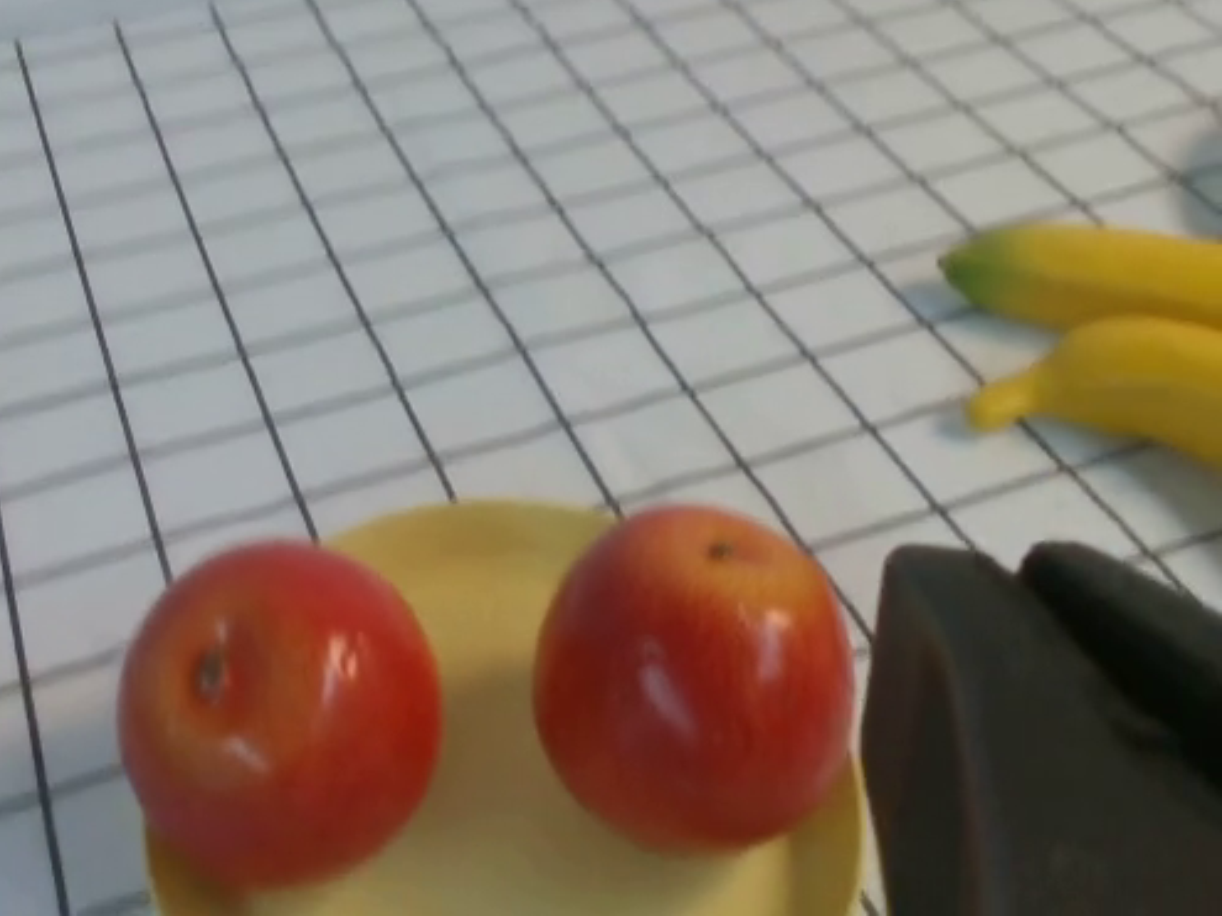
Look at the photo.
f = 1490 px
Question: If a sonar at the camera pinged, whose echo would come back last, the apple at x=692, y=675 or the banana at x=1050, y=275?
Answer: the banana

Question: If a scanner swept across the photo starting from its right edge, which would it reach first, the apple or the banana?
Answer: the banana

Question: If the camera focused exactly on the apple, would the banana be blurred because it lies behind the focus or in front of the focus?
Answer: behind the focus

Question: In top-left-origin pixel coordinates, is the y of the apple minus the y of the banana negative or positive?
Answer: positive

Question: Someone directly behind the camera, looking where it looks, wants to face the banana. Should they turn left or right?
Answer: right

